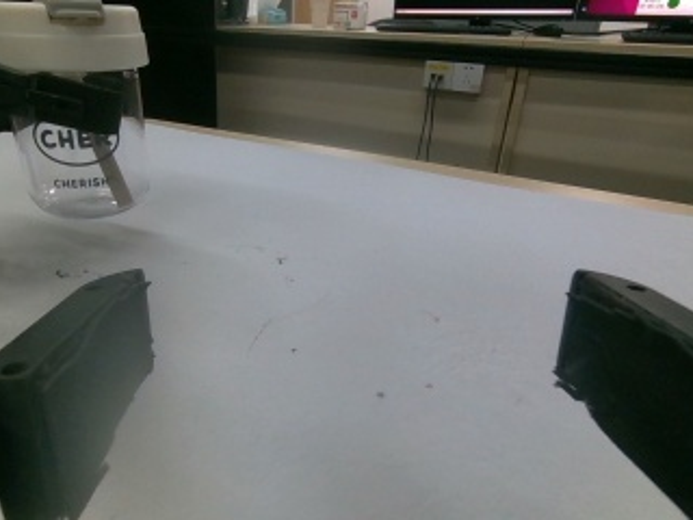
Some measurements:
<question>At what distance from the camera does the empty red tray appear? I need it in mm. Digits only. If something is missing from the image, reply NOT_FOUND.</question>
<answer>NOT_FOUND</answer>
<question>Please report the distance between the lens and the jar. I need it in mm. Digits only. If something is missing from the image, reply NOT_FOUND.</question>
<answer>246</answer>
<question>Which sits closer to the camera, the spot at pixel [286, 161] or the spot at pixel [676, 189], in this frame?</question>
<answer>spot at pixel [286, 161]</answer>
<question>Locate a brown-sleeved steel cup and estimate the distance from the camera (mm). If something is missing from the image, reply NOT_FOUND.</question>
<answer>NOT_FOUND</answer>
